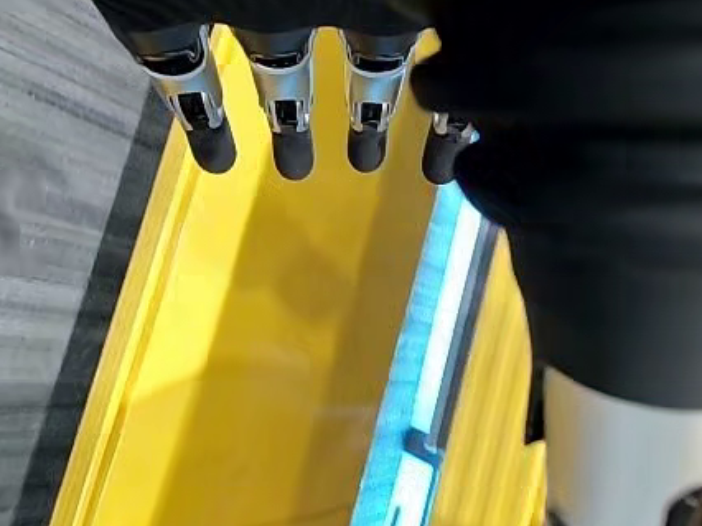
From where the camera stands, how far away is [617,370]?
0.06 m

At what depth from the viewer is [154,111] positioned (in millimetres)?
706

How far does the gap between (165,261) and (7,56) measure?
32.6 cm

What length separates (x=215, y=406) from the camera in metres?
0.54

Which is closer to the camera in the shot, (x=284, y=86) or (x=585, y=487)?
(x=585, y=487)

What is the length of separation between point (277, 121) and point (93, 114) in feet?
1.91

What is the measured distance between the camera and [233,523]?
0.58m

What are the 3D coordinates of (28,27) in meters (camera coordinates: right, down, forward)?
(-0.373, -0.273, 0.586)

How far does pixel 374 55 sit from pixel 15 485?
0.71 metres

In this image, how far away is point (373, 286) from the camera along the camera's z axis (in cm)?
73.2

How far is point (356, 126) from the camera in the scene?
0.18m

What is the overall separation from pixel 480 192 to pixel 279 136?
126mm

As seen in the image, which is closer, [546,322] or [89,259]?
[546,322]

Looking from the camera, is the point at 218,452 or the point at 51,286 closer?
the point at 218,452

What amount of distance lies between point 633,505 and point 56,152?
27.45 inches

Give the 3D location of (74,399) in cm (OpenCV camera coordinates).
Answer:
(-36.3, 18.0, 65.5)

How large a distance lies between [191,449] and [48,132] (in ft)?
1.35

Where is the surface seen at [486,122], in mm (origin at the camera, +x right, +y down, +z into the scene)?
(16, -16, 62)

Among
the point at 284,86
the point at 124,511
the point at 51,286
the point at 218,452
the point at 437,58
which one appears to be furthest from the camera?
the point at 51,286

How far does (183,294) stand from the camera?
0.50m

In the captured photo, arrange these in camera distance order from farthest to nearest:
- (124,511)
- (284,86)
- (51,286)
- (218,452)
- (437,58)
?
(51,286), (218,452), (124,511), (284,86), (437,58)

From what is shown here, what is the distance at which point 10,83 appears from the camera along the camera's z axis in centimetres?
57.5

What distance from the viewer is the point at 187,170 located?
492mm
